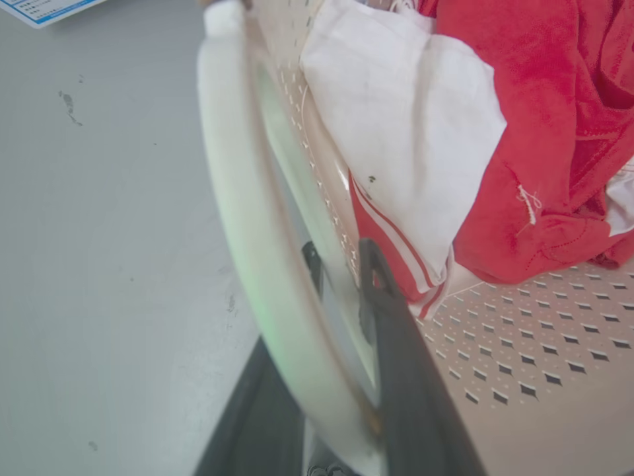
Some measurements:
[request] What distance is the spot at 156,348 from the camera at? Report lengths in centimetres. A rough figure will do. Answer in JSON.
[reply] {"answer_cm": 39}
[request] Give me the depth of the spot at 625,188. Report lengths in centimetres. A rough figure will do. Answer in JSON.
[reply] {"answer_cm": 20}
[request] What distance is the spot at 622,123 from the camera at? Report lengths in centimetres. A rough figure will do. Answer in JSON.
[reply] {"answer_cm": 18}
